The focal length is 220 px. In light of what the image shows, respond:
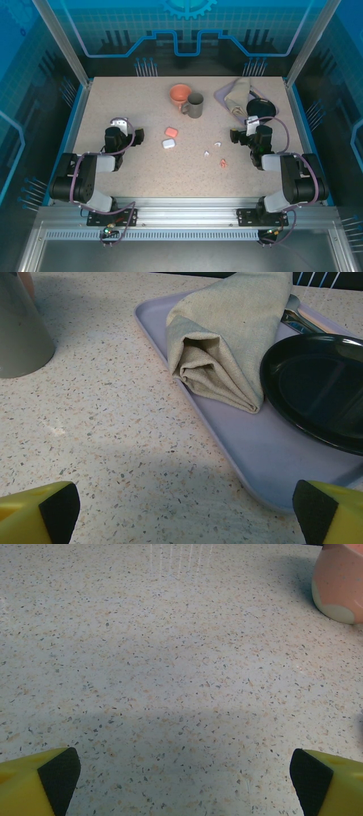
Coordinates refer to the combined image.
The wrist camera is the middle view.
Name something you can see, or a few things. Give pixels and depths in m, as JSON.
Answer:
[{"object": "black plate", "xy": [318, 391], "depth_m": 0.205}, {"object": "lilac tray", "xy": [272, 453], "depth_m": 0.177}, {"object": "folded beige napkin", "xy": [227, 346], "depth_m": 0.182}, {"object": "grey mug", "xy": [20, 329], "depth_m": 0.209}]

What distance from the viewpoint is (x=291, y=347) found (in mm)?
234

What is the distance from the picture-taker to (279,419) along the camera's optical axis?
19.6cm

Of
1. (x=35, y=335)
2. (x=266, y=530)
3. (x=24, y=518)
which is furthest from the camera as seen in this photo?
(x=35, y=335)

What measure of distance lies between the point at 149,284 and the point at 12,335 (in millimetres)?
242

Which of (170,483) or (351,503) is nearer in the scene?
(351,503)

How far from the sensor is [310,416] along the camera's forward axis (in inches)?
7.33

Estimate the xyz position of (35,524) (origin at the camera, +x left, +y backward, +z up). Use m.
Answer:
(0.046, -0.068, -0.036)

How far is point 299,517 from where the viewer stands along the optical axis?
0.090 metres

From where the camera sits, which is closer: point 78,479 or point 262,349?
point 78,479

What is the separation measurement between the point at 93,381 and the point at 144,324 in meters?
0.110

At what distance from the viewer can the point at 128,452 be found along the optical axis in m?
0.182

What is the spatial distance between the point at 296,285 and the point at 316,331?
0.158 meters

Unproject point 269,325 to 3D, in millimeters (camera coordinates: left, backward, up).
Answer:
(-104, -263, 101)

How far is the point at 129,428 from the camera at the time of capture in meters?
0.196

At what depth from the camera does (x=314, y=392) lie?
204 mm

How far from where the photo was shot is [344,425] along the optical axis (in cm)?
18.1

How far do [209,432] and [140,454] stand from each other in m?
0.059
